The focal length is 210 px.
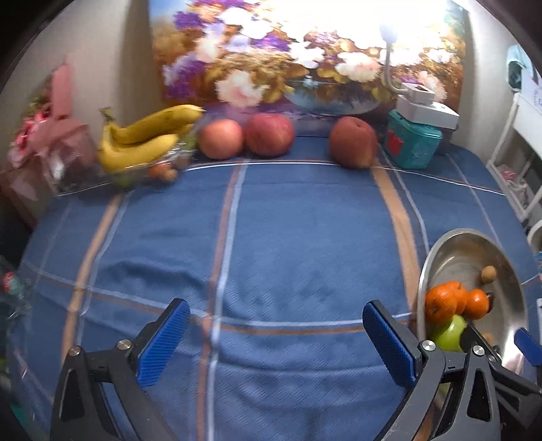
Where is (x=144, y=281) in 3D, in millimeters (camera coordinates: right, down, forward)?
(-150, 50, 205)

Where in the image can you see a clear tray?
(136,173)

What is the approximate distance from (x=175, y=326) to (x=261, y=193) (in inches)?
8.10

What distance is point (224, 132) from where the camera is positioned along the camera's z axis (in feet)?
0.93

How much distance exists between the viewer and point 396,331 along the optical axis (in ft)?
0.24

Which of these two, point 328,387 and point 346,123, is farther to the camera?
point 346,123

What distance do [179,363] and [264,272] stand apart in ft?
0.42

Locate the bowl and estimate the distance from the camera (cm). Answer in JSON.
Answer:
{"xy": [451, 251], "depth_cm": 18.7}

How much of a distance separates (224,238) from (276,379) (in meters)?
0.16

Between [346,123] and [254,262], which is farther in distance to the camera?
[346,123]

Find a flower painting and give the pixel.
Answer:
(288, 51)

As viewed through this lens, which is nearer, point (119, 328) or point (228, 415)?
point (228, 415)

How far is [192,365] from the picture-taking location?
15.6 cm

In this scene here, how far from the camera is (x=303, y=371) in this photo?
15.3 cm

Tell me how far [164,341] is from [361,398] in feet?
0.55

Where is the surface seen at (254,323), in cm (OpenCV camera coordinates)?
(-1.8, 7.8, 18.0)

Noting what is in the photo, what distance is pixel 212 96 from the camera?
29.2cm

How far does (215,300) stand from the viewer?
19.2 cm

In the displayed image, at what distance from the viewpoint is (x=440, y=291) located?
0.454ft

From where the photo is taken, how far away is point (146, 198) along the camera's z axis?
280 millimetres
